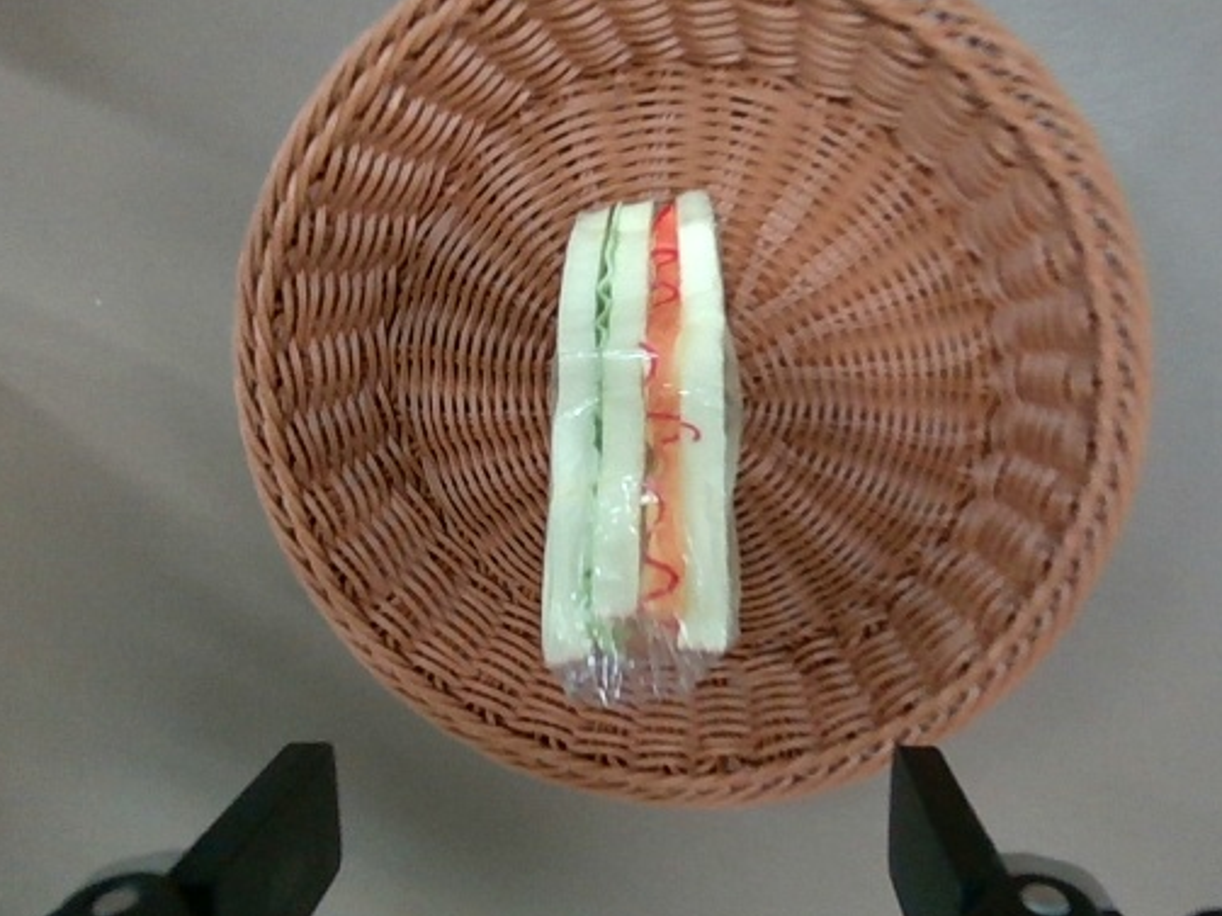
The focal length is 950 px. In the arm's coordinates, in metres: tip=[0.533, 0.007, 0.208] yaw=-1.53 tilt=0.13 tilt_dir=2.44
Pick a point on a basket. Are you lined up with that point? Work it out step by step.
Basket: pixel (926, 348)
Spot straight below the gripper: (669, 581)
Offset right in the image ≈ 0.080 m
Offset up in the image ≈ 0.045 m
Image right, in the arm's axes = (cos(yaw), sin(yaw)) = (cos(-1.53), sin(-1.53)) = (0.041, -0.999)
Image up, in the arm's axes = (-sin(yaw), cos(yaw)) = (0.999, 0.041)
Move = offset right * image right + offset up * image up = 0.080 * (0.041, -0.999) + 0.045 * (0.999, 0.041) = (0.048, -0.078) m
Goal = tip + move = (0.533, 0.007) + (0.048, -0.078) = (0.581, -0.071) m
Length of the move = sqrt(0.048^2 + (-0.078)^2) = 0.092 m
Lined up (within 0.02 m)? 0.092 >= 0.02, so no
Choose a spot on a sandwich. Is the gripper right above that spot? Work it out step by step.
Sandwich: pixel (642, 431)
Spot straight below the gripper: (669, 581)
Offset right in the image ≈ -0.009 m
Offset up in the image ≈ 0.034 m
Image right, in the arm's axes = (cos(yaw), sin(yaw)) = (cos(-1.53), sin(-1.53)) = (0.041, -0.999)
Image up, in the arm's axes = (-sin(yaw), cos(yaw)) = (0.999, 0.041)
Move = offset right * image right + offset up * image up = -0.009 * (0.041, -0.999) + 0.034 * (0.999, 0.041) = (0.034, 0.010) m
Goal = tip + move = (0.533, 0.007) + (0.034, 0.010) = (0.567, 0.017) m
Length of the move = sqrt(0.034^2 + 0.010^2) = 0.035 m
Lined up (within 0.02 m)? 0.035 >= 0.02, so no
